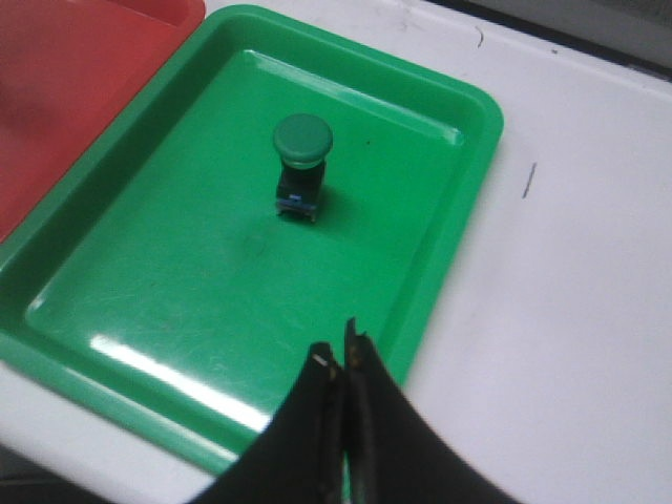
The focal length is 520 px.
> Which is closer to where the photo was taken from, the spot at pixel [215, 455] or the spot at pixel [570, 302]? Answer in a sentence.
The spot at pixel [215, 455] is the nearer one.
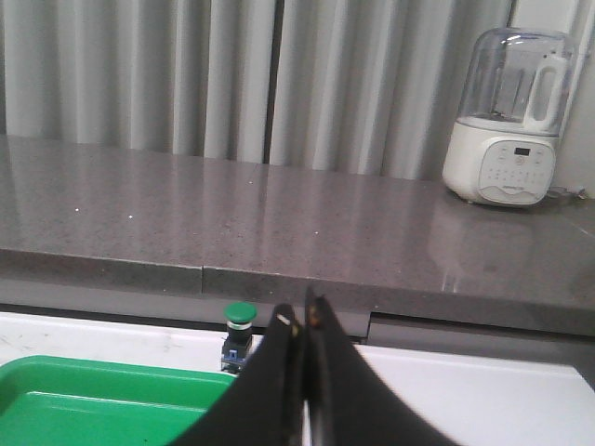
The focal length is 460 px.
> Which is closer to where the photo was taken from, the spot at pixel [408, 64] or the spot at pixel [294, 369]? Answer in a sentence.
The spot at pixel [294, 369] is the nearer one.
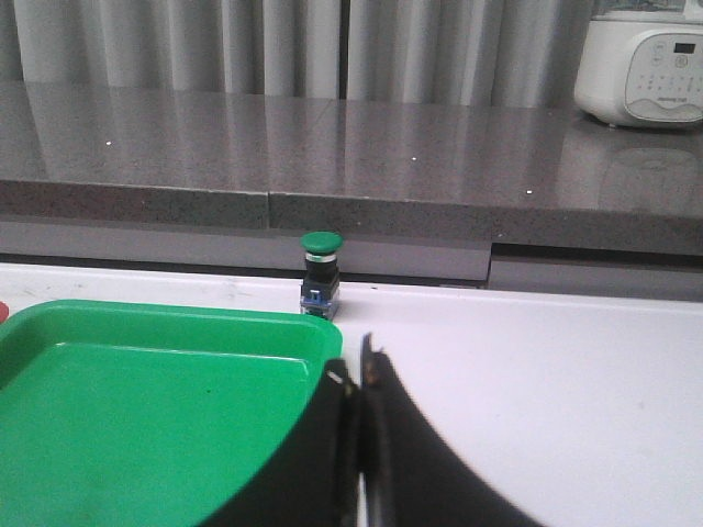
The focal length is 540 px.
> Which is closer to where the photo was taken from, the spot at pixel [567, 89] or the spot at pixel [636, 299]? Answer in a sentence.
The spot at pixel [636, 299] is the nearer one.
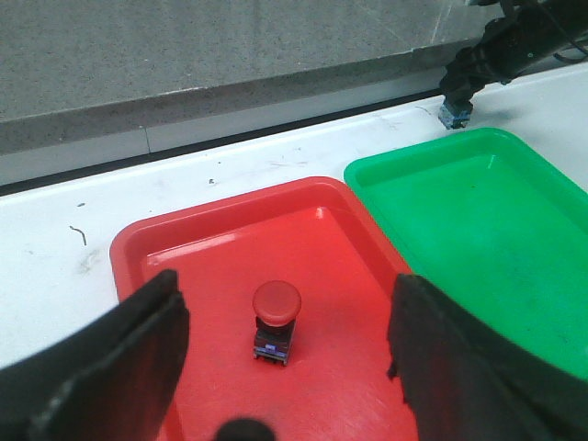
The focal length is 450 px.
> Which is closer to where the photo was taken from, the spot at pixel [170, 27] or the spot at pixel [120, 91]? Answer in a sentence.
The spot at pixel [120, 91] is the nearer one.
